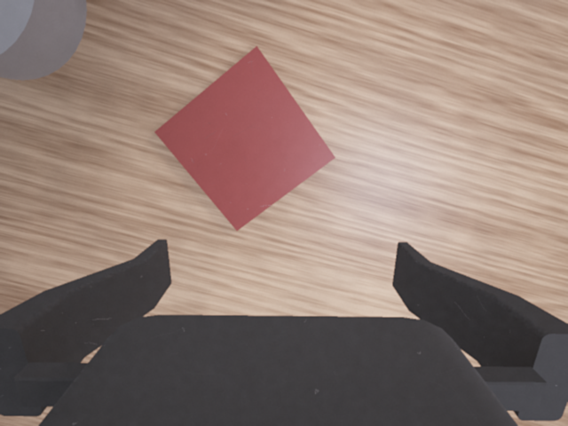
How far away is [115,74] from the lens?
235 mm

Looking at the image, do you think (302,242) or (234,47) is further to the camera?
(302,242)

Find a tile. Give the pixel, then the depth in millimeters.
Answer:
(246,140), 244 millimeters

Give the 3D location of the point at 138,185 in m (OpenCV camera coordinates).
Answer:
(-0.120, -0.022, 0.256)

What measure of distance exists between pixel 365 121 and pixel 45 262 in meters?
0.298

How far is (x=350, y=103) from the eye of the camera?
0.242m

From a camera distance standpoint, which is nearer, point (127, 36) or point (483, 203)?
point (127, 36)

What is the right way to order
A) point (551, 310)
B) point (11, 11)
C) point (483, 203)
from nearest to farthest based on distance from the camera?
point (11, 11) → point (483, 203) → point (551, 310)

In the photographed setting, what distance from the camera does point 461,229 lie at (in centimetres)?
26.9

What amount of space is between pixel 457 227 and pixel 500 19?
6.36 inches

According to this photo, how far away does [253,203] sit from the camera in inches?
10.07

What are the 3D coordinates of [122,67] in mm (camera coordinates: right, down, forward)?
(-122, -110, 234)

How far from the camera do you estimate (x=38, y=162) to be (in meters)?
0.250

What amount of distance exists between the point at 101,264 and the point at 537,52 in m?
0.392

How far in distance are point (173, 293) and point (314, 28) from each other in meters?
0.247

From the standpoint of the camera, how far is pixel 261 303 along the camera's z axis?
0.929 ft

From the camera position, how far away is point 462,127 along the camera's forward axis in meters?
0.248

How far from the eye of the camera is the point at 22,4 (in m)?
0.181
